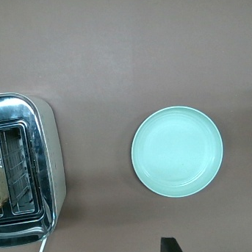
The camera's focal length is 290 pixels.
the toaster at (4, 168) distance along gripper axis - 293 mm
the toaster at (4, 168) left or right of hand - left
